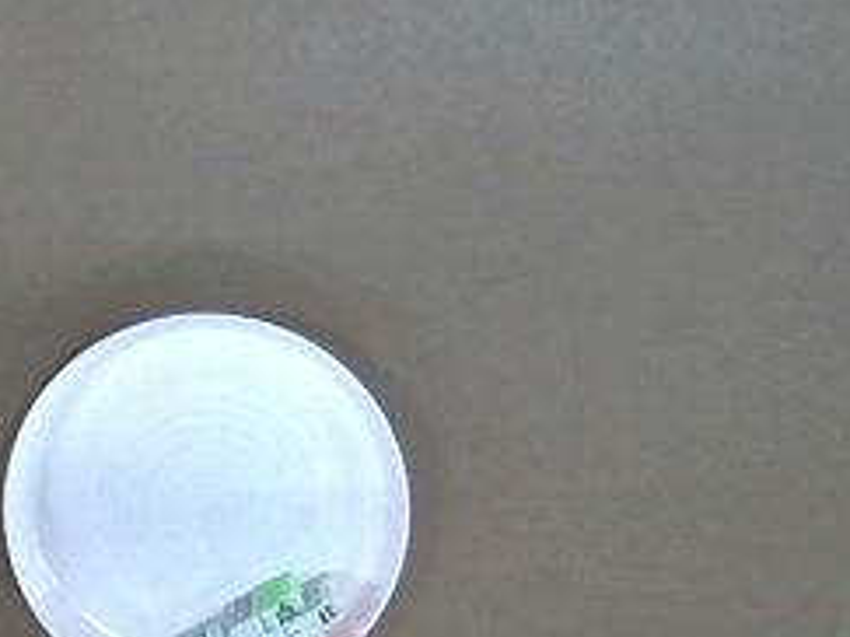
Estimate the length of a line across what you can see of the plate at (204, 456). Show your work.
True size ~ 18.4 cm
Edges: (5, 509), (407, 509)
Size in the image = 407 - 5 = 402 px
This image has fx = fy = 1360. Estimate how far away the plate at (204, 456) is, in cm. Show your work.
Distance from the camera = focal length * true size / size in the image = 1360 * 18.4 / 402 = 62.2 cm
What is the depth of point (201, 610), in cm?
63.6
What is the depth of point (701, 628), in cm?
63.7
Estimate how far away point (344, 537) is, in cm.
62.7
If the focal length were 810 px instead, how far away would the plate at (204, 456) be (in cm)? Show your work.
Distance from the camera = focal length * true size / size in the image = 810 * 18.4 / 402 = 37.1 cm
